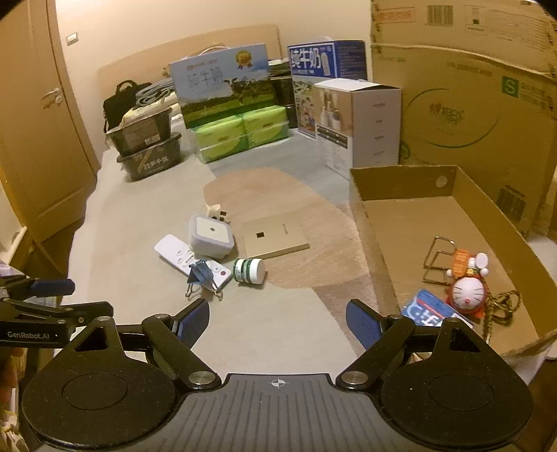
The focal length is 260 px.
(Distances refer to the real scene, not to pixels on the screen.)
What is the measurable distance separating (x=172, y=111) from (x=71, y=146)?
1.332m

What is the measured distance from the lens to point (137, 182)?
66.3 cm

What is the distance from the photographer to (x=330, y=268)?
0.332 meters

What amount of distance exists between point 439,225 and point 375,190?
0.410ft

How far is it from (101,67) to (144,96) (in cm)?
60.8

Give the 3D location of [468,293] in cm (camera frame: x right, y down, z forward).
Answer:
(20.1, 5.6, 21.8)

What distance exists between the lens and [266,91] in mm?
668

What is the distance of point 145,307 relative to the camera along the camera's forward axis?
12.52 inches

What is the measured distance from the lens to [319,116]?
1.616ft

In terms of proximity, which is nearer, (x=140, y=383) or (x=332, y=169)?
(x=140, y=383)

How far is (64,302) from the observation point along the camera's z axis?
0.344m

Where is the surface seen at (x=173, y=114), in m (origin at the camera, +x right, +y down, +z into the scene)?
(-0.312, -0.374, 0.663)

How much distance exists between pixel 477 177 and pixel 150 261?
0.572 m

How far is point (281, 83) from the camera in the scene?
0.692 meters

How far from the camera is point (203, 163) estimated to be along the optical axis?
66.0 cm

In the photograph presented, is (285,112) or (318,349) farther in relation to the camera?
(285,112)
